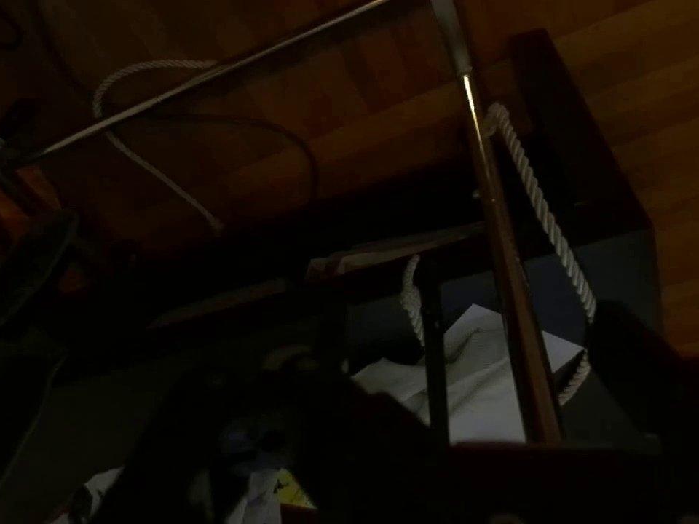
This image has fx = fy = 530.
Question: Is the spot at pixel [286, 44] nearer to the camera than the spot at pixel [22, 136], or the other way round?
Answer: From the camera's viewpoint, the closer of the spot at pixel [22, 136] and the spot at pixel [286, 44] is the spot at pixel [286, 44].

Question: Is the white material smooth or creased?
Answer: Creased

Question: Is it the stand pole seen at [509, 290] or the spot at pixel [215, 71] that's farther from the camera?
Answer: Between the stand pole seen at [509, 290] and the spot at pixel [215, 71], the more distant from the lens is the spot at pixel [215, 71].

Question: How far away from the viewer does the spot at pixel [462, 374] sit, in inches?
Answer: Relative to the camera, the spot at pixel [462, 374] sits at a depth of 19.0in.

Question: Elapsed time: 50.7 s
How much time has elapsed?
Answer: The elapsed time is 50.7 s.

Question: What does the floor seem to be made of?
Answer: The floor seems to be made of wood.

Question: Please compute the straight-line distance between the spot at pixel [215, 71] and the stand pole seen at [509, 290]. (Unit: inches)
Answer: The segment joining the spot at pixel [215, 71] and the stand pole seen at [509, 290] has a length of 20.0in.

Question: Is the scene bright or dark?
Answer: Dark

